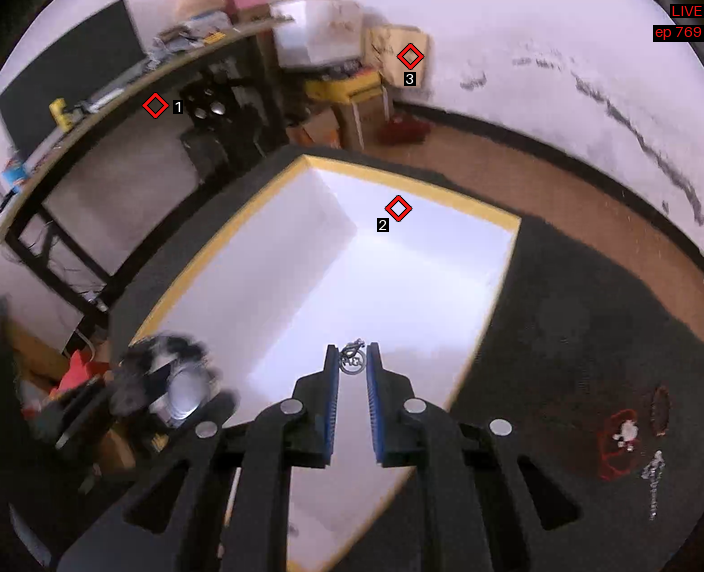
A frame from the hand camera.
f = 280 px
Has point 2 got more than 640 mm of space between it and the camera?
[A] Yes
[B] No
[B] No

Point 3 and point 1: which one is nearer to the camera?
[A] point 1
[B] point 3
[A] point 1

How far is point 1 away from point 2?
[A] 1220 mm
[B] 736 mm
[A] 1220 mm

